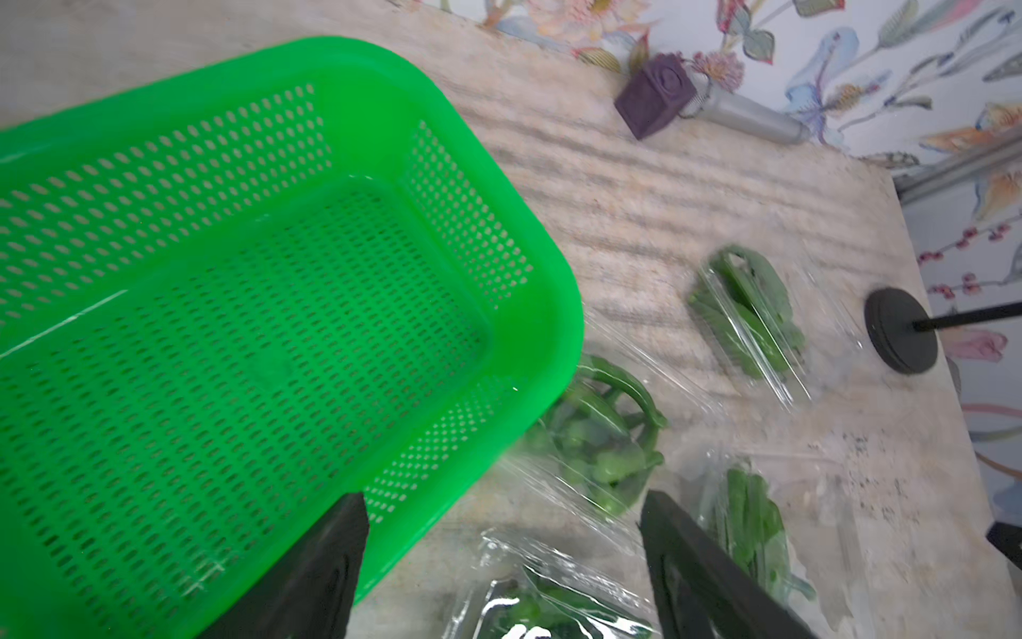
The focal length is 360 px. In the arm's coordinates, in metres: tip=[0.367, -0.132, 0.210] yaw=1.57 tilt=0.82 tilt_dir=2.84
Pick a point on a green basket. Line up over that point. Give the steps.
Green basket: pixel (293, 304)
Where the gripper would land: (446, 474)
Error right in the image ≈ -0.107 m
Error up in the image ≈ 0.107 m
Image right, in the arm's axes = (cos(yaw), sin(yaw)) = (cos(1.57), sin(1.57)) = (0.001, 1.000)
Image up, in the arm's axes = (-sin(yaw), cos(yaw)) = (-1.000, 0.001)
Move = error right * image right + error up * image up = -0.107 * (0.001, 1.000) + 0.107 * (-1.000, 0.001) = (-0.107, -0.107) m
Goal = tip + move = (0.367, -0.132) + (-0.107, -0.107) = (0.260, -0.239) m
Length of the move = sqrt((-0.107)^2 + (-0.107)^2) = 0.151 m
Lined up to begin with (within 0.02 m)? 0.151 >= 0.02, so no
